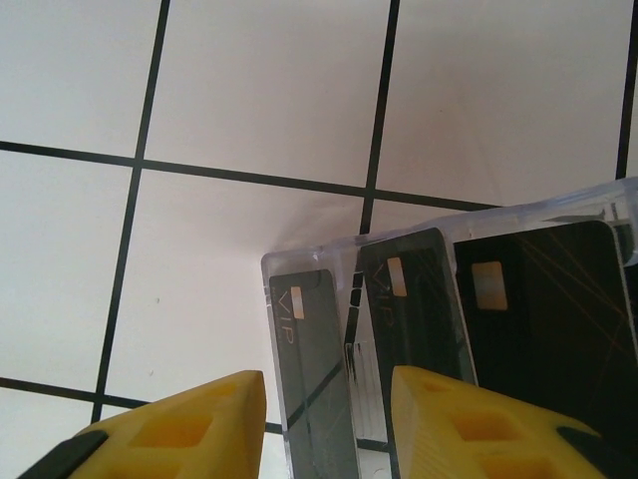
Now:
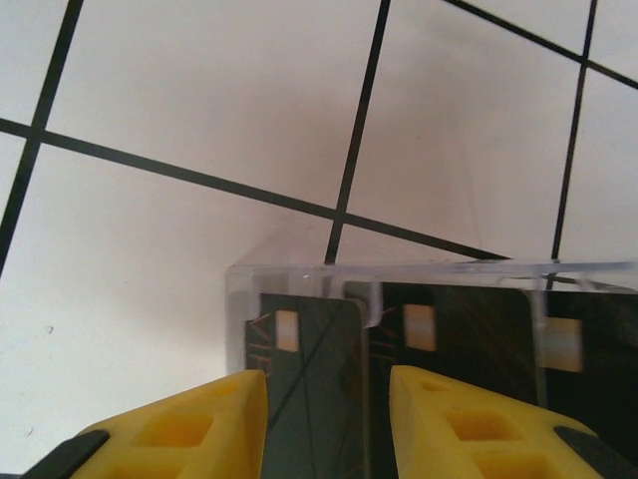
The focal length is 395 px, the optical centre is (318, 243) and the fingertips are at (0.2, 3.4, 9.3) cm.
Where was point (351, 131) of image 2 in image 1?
[373, 117]
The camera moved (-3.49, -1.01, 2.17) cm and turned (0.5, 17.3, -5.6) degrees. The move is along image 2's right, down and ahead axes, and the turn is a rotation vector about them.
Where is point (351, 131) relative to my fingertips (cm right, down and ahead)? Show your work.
Match in image 1: (373, 117)
Lens distortion: small
Corrected for the turn = (373, 117) rotated by (-0.5, -17.3, 5.6) degrees = (265, 121)
Parallax in x = 265 - 351 = -86 px
Pixels from centre = 265 - 318 = -53 px
Depth = (focal length * move right - pixels from centre * move ahead) / parallax = (395 * (-3.49) - (-53) * 2.17) / (-86) = (-1378.55 - (-115.01)) / (-86) = -1263.54 / (-86) = 14.7 cm
Right of the camera = (x - centre x) * depth / focal length = (351 - 318) * 14.7 / 395 = 1.2 cm
Down from the camera = (y - centre y) * depth / focal length = (131 - 243) * 14.7 / 395 = -4.2 cm
From the fingertips = (right, down, depth) - fingertips = (1.2, -4.2, 14.7) - (0.2, 3.4, 9.3) = (1.0, -7.6, 5.4) cm
If I closed now, would that point be between the fingertips? no
